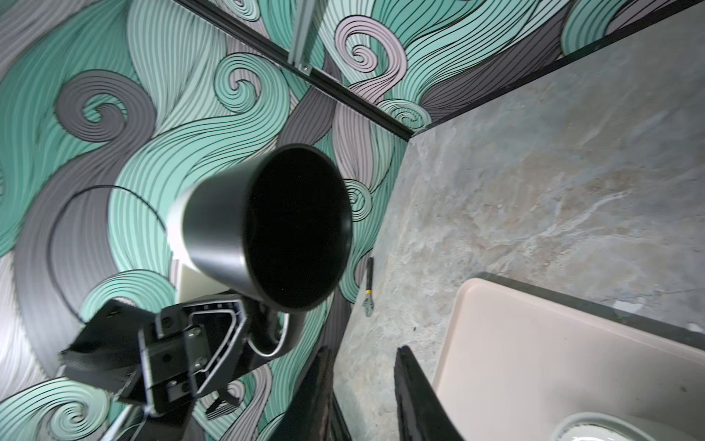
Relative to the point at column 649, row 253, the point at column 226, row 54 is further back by 403 millimetres.
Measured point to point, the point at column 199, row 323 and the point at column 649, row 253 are 395 millimetres apart.
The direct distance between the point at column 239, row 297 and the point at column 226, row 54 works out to 688 millimetres.
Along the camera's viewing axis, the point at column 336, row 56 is 613 millimetres out.
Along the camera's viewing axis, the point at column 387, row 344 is 521 millimetres out.
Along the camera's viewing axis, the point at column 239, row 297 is 171 millimetres out.
